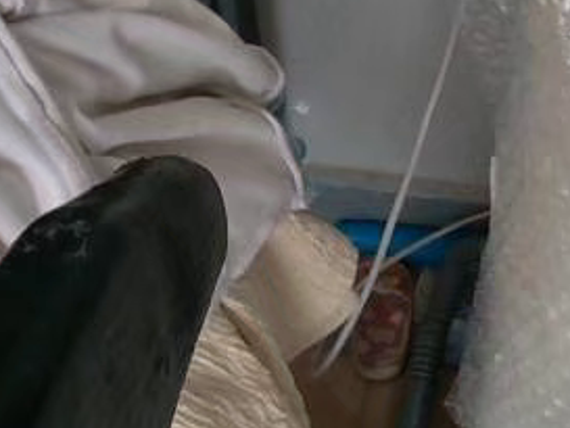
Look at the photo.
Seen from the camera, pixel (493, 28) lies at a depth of 11 in.
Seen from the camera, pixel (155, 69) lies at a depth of 14 in.
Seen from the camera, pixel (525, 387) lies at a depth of 13 in.
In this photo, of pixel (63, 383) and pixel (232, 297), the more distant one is pixel (232, 297).
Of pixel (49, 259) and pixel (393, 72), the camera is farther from pixel (393, 72).
